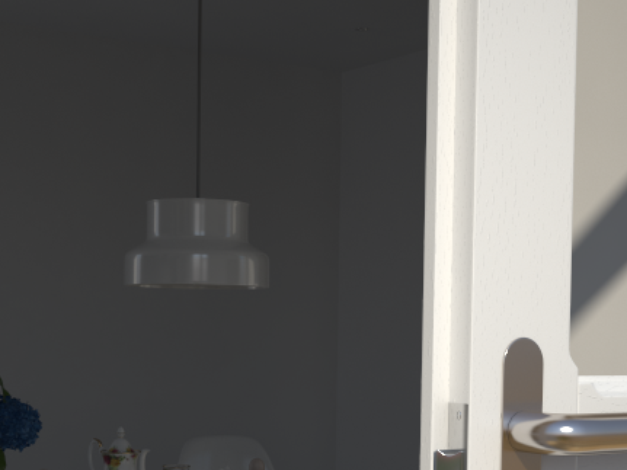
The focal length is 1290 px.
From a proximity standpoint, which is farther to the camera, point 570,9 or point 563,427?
point 570,9

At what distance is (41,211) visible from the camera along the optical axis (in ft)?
20.5

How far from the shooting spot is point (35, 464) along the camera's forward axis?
615 cm

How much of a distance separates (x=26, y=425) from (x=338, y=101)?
14.9 ft

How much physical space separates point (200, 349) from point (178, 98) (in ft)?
4.24

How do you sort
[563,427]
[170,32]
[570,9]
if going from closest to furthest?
[563,427] < [570,9] < [170,32]

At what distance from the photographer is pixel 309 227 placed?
7.12 meters

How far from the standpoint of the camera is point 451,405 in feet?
3.15

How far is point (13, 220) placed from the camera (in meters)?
6.18

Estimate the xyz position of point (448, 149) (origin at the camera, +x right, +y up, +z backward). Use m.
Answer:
(0.10, 0.06, -0.97)

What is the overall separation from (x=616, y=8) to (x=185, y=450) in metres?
2.60

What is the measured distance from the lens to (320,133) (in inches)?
284

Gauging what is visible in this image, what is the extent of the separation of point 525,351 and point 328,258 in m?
6.21

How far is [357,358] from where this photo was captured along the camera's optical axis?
7.03 metres

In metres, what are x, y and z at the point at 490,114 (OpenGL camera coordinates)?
(0.13, 0.09, -0.97)

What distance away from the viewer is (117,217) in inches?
255

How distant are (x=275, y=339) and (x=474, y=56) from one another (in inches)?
238

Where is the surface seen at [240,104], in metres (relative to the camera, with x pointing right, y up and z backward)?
(-0.38, 0.68, -6.92)

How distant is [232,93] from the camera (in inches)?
272

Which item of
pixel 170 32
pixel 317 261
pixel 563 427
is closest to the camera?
pixel 563 427

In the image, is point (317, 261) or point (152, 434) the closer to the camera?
point (152, 434)

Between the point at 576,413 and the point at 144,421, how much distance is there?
18.7 ft
